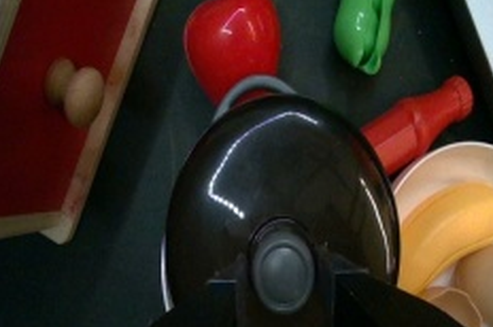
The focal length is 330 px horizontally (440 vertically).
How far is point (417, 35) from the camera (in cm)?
21.6
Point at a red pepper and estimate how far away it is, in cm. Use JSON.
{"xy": [232, 35], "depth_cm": 17.2}
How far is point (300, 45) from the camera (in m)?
0.215
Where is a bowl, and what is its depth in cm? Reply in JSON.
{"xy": [485, 170], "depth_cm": 20.2}
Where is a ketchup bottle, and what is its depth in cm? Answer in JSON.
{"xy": [421, 122], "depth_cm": 19.4}
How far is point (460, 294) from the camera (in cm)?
20.0
